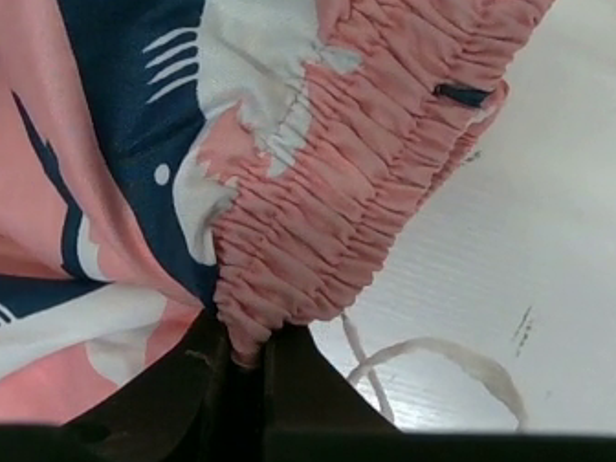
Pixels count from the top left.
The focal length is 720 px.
Give the pixel coordinates of a white drawstring. If something is missing from the image, reply "none".

(477, 363)

Point to a ruched elastic waistband. If something is missing from the image, reply "none".

(380, 120)

